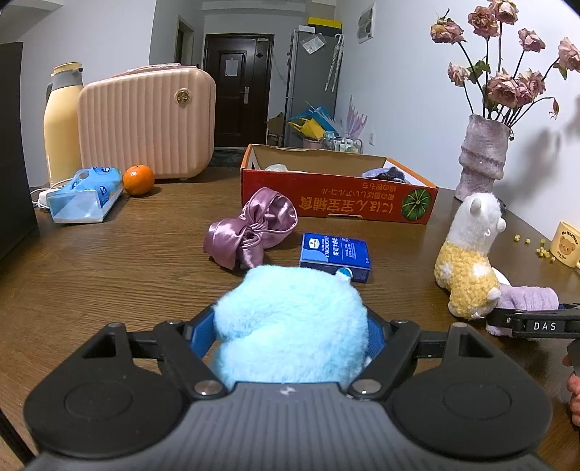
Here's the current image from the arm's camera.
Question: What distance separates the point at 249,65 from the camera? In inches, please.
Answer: Maybe 154.5 inches.

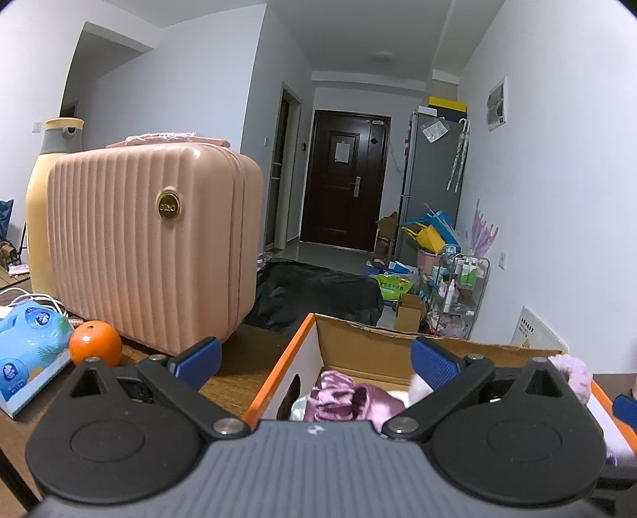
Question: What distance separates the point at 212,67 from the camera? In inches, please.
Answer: Maybe 87.4 inches.

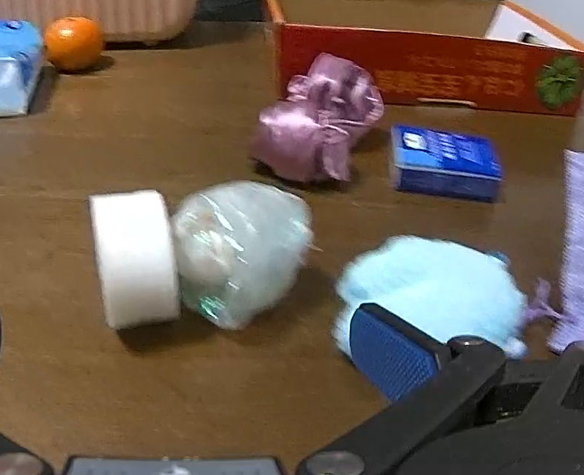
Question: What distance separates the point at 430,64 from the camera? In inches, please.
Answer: Maybe 18.6 inches.

